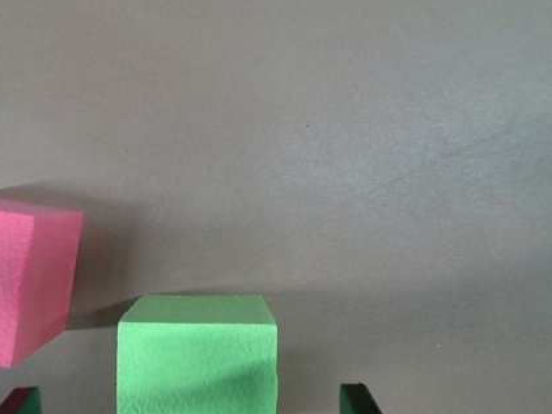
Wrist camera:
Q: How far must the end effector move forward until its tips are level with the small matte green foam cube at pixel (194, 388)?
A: ~2.6 cm
